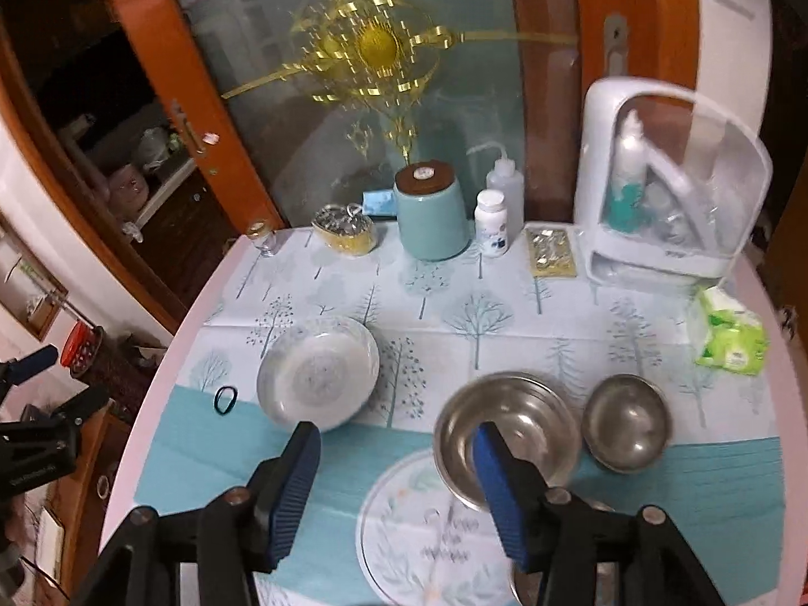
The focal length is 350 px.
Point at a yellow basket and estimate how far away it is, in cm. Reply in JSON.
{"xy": [345, 230], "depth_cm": 56.6}
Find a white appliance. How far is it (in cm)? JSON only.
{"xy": [671, 188], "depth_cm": 27.1}
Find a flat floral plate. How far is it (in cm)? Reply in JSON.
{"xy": [319, 373], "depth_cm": 46.1}
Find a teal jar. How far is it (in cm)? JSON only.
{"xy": [433, 216], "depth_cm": 47.0}
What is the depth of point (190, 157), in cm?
127.0
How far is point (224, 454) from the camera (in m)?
0.42
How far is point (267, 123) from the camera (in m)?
0.51
